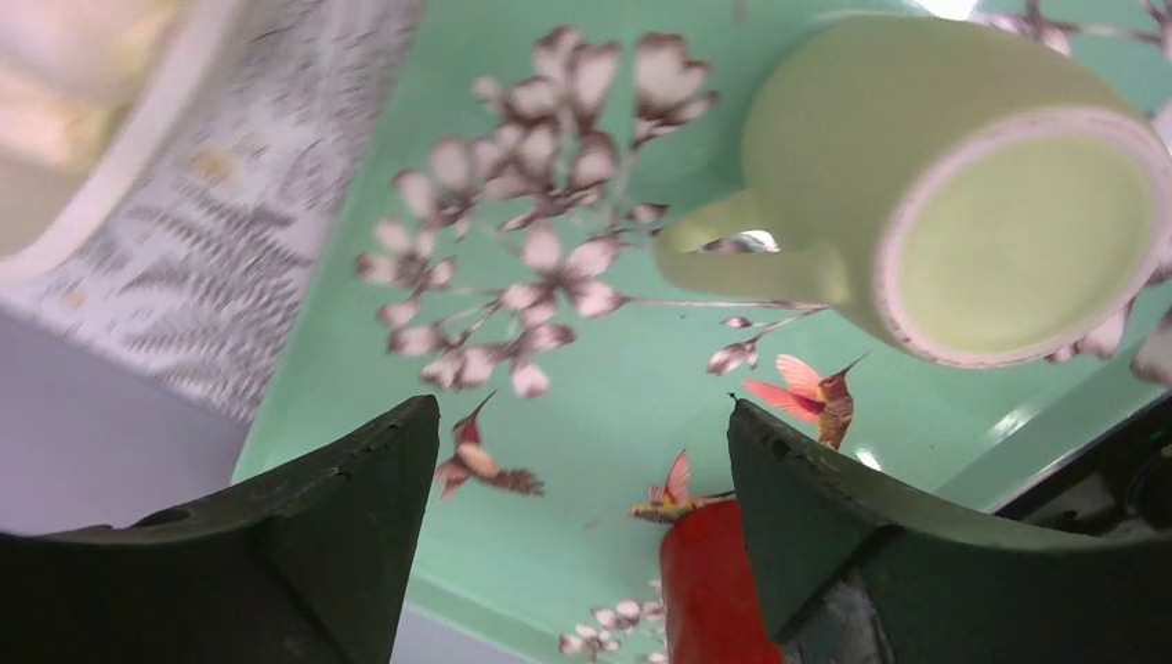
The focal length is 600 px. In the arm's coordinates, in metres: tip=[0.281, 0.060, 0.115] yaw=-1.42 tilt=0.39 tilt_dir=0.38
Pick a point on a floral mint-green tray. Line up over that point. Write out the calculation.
Floral mint-green tray: pixel (489, 300)
Going straight down, the gripper lands at: (607, 264)
Offset right in the picture ≈ -0.050 m
Offset up in the picture ≈ -0.019 m
Picture right, in the arm's axes = (cos(yaw), sin(yaw)) = (cos(-1.42), sin(-1.42)) = (0.150, -0.989)
Picture up, in the arm's axes = (-sin(yaw), cos(yaw)) = (0.989, 0.150)
Move = offset right × picture right + offset up × picture up = -0.050 × (0.150, -0.989) + (-0.019) × (0.989, 0.150) = (-0.026, 0.047) m
Target = tip + move = (0.281, 0.060) + (-0.026, 0.047) = (0.255, 0.107) m
Distance to move = √((-0.026)² + 0.047²) = 0.054 m
Already lined up (within 0.02 m)? 0.054 ≥ 0.02, so no
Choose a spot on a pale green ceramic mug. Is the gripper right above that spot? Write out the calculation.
Pale green ceramic mug: pixel (958, 190)
Going straight down, the gripper lands at: (607, 264)
Offset right in the picture ≈ 0.074 m
Offset up in the picture ≈ 0.059 m
Picture right, in the arm's axes = (cos(yaw), sin(yaw)) = (cos(-1.42), sin(-1.42)) = (0.150, -0.989)
Picture up, in the arm's axes = (-sin(yaw), cos(yaw)) = (0.989, 0.150)
Move = offset right × picture right + offset up × picture up = 0.074 × (0.150, -0.989) + 0.059 × (0.989, 0.150) = (0.069, -0.064) m
Target = tip + move = (0.281, 0.060) + (0.069, -0.064) = (0.350, -0.004) m
Distance to move = √(0.069² + (-0.064)²) = 0.094 m
Lined up (within 0.02 m)? 0.094 ≥ 0.02, so no
